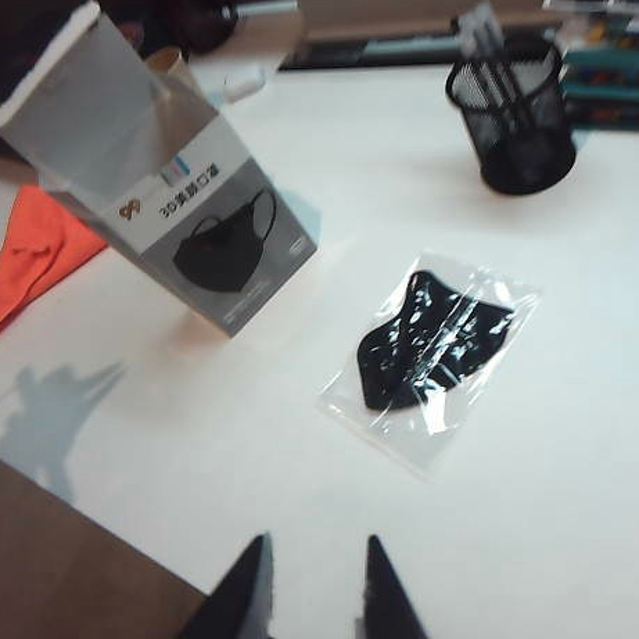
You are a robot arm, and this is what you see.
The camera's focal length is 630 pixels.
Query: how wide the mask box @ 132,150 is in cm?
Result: 12.9 cm
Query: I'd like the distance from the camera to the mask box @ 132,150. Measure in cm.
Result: 53.2 cm
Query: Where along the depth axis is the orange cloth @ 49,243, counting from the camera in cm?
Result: 77.7 cm
